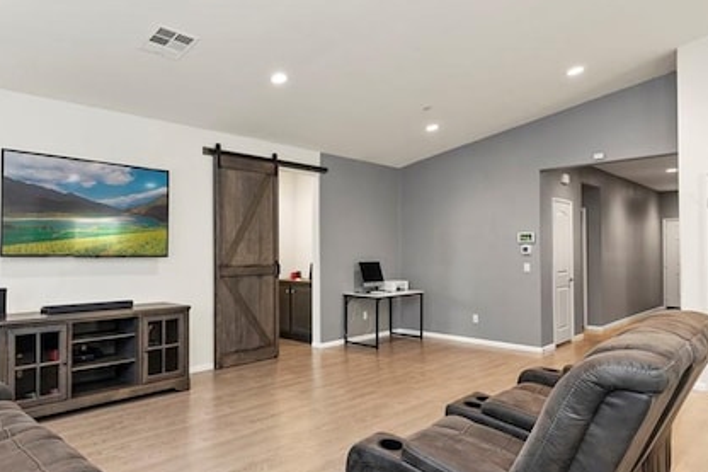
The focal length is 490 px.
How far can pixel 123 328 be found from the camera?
4182 mm

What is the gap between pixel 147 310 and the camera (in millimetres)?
4229

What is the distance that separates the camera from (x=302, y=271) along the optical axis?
8.18 meters

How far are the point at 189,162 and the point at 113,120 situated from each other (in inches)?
36.1

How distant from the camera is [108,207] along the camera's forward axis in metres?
4.40

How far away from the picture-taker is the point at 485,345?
7.26 meters

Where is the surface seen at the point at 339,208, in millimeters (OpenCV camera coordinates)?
(-251, -381, 7179)

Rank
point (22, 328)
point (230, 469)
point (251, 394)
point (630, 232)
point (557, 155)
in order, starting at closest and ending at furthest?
1. point (230, 469)
2. point (22, 328)
3. point (251, 394)
4. point (557, 155)
5. point (630, 232)

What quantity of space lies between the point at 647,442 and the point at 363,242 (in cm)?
566

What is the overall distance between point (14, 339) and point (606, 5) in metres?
5.41

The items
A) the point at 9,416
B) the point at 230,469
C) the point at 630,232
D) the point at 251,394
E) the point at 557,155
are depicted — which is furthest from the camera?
the point at 630,232

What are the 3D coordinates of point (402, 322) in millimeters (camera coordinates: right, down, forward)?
(742, 1435, 8188)

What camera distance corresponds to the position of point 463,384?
516 cm

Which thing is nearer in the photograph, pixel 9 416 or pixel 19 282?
pixel 9 416

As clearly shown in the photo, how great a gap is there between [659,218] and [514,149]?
6.30m

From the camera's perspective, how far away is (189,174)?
5253 mm

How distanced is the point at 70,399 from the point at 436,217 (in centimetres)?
574

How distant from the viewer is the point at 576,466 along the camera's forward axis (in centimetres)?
161

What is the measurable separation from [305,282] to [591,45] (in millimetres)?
4387

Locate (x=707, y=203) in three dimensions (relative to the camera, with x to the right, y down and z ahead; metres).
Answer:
(3.35, -0.29, 5.34)

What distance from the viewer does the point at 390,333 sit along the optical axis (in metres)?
7.85

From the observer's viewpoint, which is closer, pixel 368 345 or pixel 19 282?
pixel 19 282

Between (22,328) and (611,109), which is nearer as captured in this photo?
(22,328)
